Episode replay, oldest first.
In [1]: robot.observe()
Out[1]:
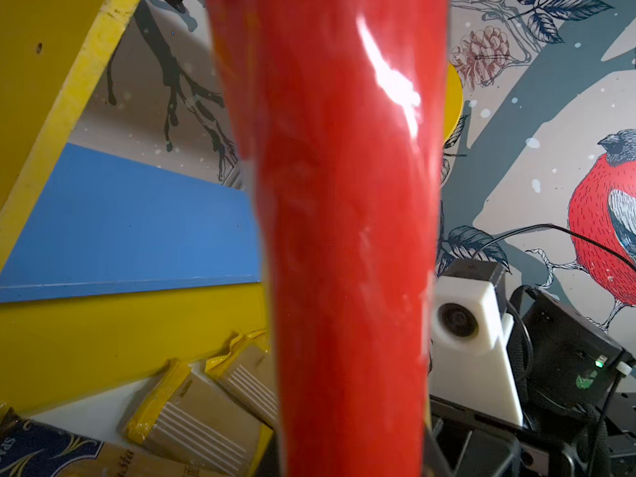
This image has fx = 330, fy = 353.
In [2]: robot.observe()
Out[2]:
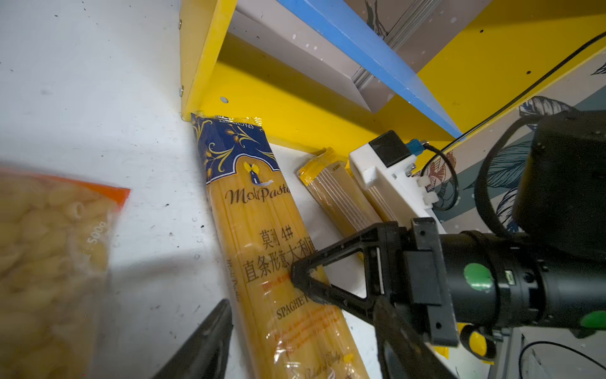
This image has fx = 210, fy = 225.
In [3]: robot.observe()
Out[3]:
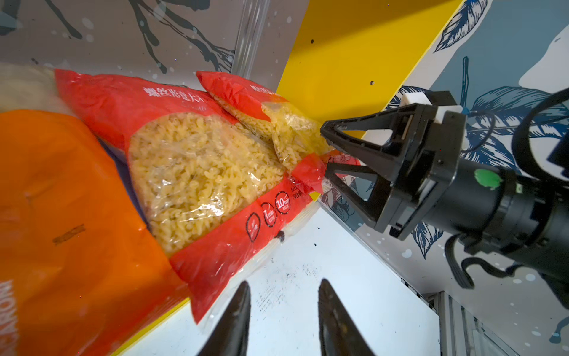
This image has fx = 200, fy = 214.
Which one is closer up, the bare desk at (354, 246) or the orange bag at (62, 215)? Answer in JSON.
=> {"result": "orange bag"}
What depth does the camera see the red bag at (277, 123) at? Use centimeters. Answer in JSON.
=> {"result_cm": 23.7}
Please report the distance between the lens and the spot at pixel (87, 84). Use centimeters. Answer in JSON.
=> {"result_cm": 16.2}
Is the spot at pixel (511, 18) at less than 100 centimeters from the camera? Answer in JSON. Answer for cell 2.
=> {"result": true}
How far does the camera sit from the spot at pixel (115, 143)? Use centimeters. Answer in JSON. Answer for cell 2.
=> {"result_cm": 16.8}
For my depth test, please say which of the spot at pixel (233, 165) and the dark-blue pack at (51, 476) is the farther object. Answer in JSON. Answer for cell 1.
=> {"result": "spot at pixel (233, 165)"}
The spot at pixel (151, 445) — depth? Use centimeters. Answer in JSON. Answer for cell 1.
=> {"result_cm": 33.7}
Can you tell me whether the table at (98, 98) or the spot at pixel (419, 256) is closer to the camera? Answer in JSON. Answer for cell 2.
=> {"result": "spot at pixel (419, 256)"}
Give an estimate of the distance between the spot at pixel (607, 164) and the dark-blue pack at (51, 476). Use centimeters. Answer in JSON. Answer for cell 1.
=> {"result_cm": 80.2}
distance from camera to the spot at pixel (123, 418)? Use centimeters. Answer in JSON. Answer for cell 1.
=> {"result_cm": 35.3}
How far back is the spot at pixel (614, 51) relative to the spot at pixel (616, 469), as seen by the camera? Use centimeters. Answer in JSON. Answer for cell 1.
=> {"result_cm": 28.6}
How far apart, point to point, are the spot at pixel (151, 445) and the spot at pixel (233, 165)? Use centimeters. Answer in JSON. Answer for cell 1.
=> {"result_cm": 63.7}
